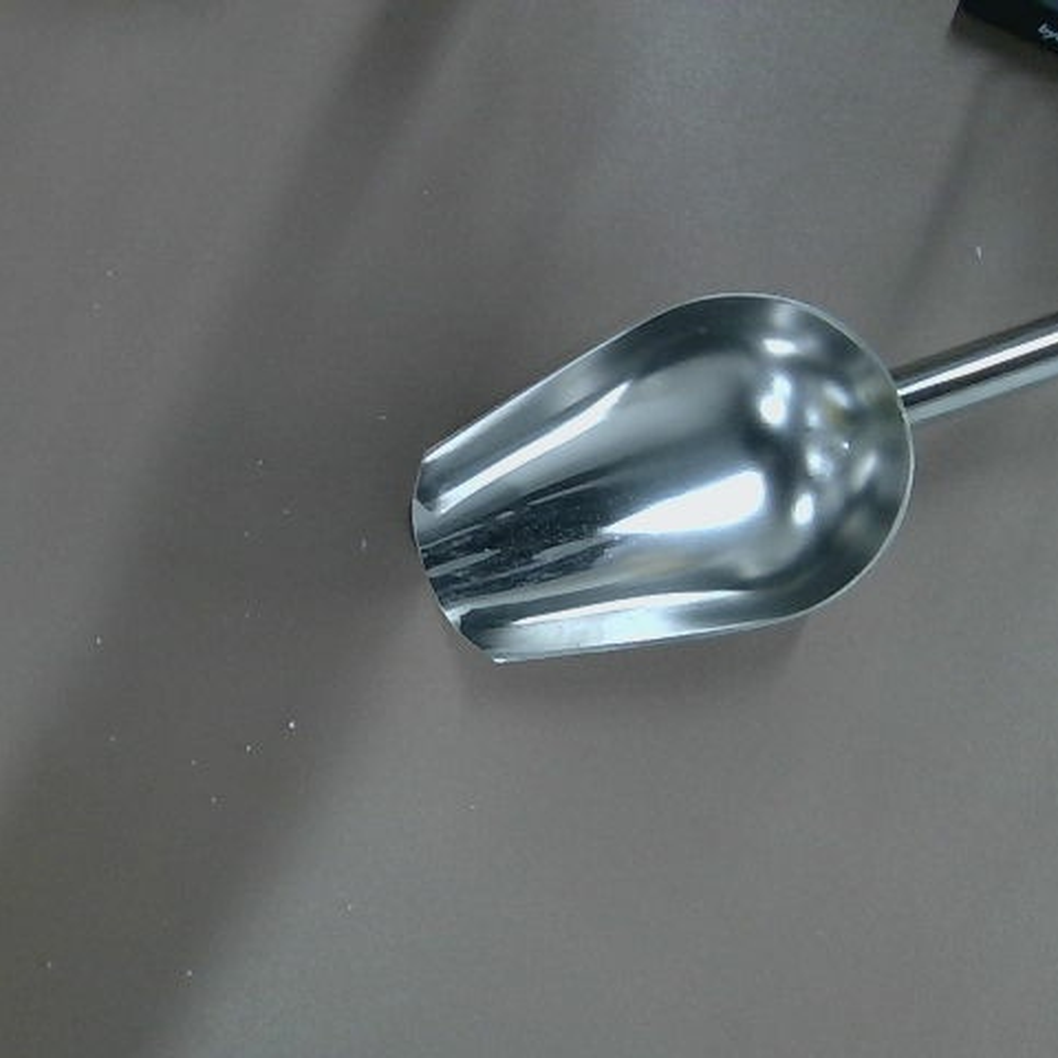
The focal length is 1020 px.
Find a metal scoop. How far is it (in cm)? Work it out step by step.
Position in the image: (702, 479)
Endpoints: (752, 295), (798, 614)
Apparent size = √((798 - 752)² + (614 - 295)²) = 322 px
Physical size ≈ 9.4 cm
Depth = focal length · physical size / apparent size = 1020 · 9.4 / 322 = 29.8 cm
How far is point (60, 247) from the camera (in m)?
0.35
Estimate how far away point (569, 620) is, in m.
0.32
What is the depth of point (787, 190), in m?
0.34
